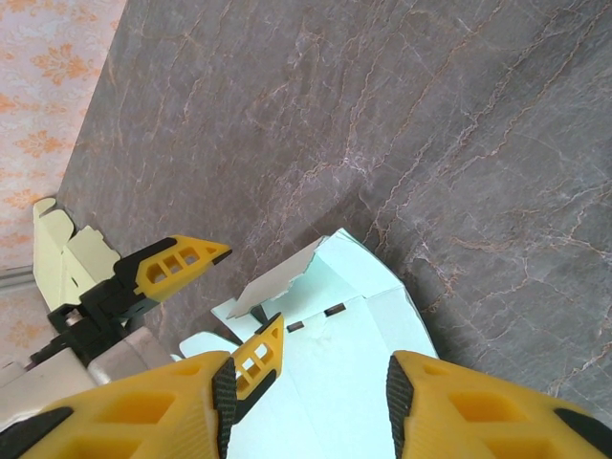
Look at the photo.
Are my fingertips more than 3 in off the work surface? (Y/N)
Y
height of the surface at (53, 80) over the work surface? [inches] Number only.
1.6
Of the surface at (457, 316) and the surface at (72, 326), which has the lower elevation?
surface at (457, 316)
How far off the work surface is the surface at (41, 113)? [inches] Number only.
1.7
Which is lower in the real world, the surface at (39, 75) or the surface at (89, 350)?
surface at (39, 75)
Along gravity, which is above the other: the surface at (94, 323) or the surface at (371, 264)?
surface at (94, 323)
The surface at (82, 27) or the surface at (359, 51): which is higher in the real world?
surface at (82, 27)
